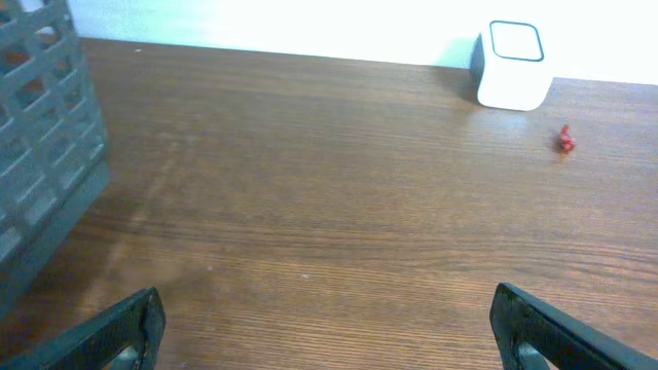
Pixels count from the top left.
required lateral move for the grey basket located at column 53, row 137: left
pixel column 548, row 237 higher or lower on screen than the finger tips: higher
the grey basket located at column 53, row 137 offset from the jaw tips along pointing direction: 0.160 metres
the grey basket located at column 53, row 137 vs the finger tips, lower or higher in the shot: higher
